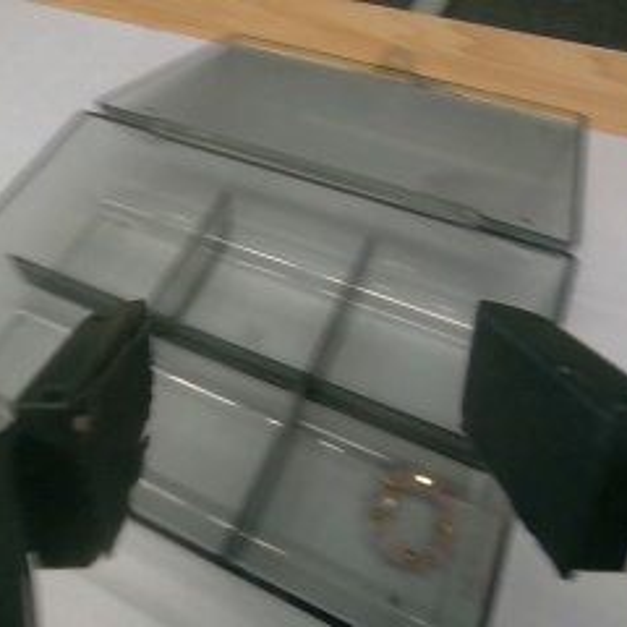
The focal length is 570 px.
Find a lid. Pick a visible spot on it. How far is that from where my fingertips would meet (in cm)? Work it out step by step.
Where the fingertips would meet: pixel (297, 346), depth ≈ 11.2 cm
Lid: pixel (463, 155), depth ≈ 24.4 cm
Ahead = object depth − fingertip depth = 24.4 − 11.2 = 13.2 cm
Right of the fingertips ≈ 8.2 cm
Down from the fingertips ≈ -7.4 cm
Total distance = √(ahead² + right² + down²) = √(13.2² + 8.2² + (-7.4)²) = 17.2 cm
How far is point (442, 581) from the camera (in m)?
0.165
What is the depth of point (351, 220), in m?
0.207
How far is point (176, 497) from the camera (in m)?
0.183
